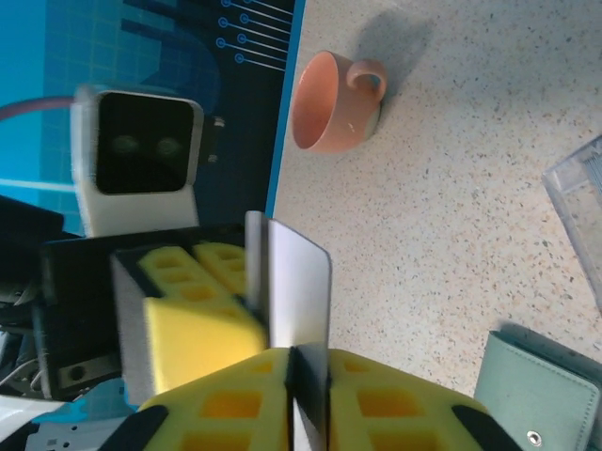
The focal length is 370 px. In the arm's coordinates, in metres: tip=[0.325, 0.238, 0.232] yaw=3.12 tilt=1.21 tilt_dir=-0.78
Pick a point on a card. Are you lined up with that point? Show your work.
Card: pixel (299, 283)
Going straight down, the gripper lands: right of the picture
Gap right in the picture ≈ 0.013 m, after correcting for the viewing angle (in raw pixels, the point is left of the landing spot)
Gap up in the picture ≈ 0.019 m
Picture right, in the arm's axes = (cos(yaw), sin(yaw)) = (cos(3.12), sin(3.12)) = (-1.000, 0.022)
Picture up, in the arm's axes = (-sin(yaw), cos(yaw)) = (-0.022, -1.000)
Move = gap right * picture right + gap up * picture up = 0.013 * (-1.000, 0.022) + 0.019 * (-0.022, -1.000) = (-0.013, -0.019) m
New position = tip + move = (0.325, 0.238) + (-0.013, -0.019) = (0.312, 0.219) m
Length of the move = sqrt((-0.013)^2 + (-0.019)^2) = 0.023 m
Lined up (within 0.02 m)? 0.023 >= 0.02, so no
